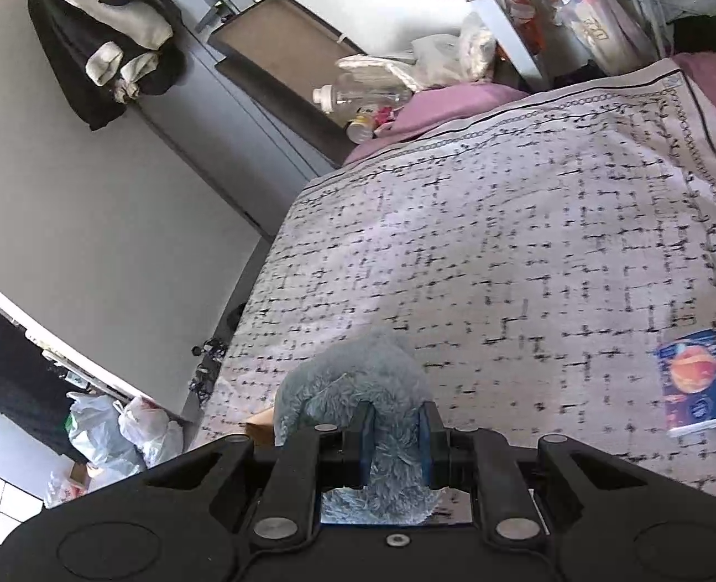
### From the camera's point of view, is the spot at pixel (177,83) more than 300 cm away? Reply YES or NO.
NO

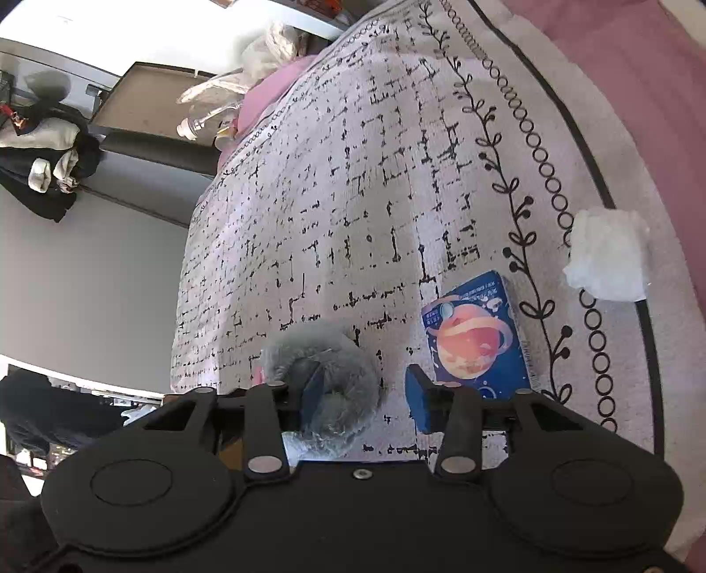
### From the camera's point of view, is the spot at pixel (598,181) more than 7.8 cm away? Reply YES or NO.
YES

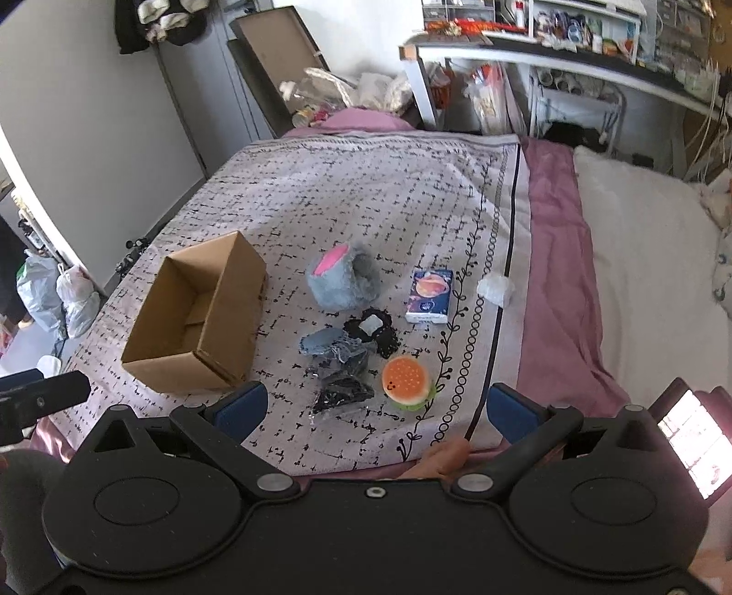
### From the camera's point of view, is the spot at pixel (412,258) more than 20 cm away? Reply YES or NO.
YES

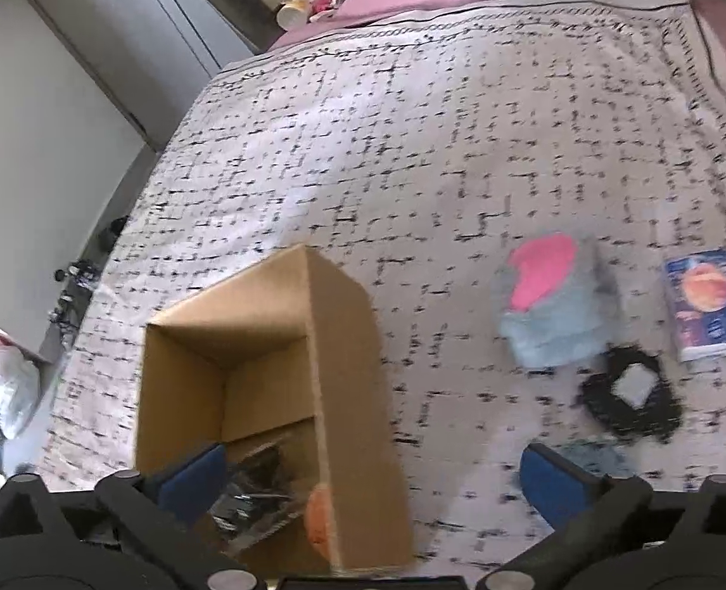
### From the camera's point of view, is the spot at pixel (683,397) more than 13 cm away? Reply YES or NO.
YES

